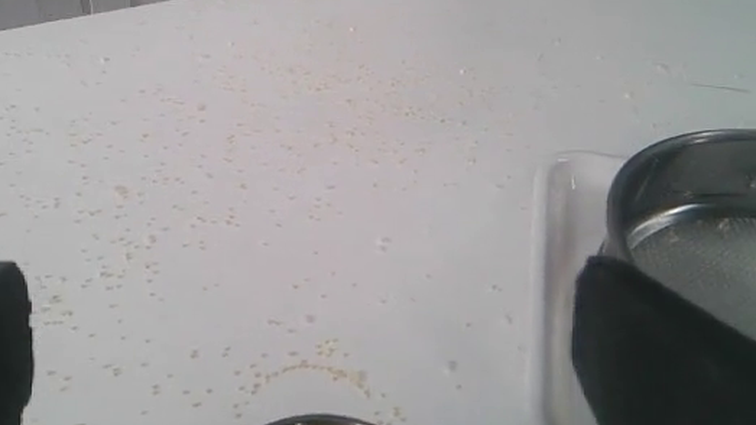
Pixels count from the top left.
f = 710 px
In image terms, to be aligned with the gripper, the white tray at (570, 208) must travel to the left.
Relative to the gripper, the sieve at (681, 201) is on the right.
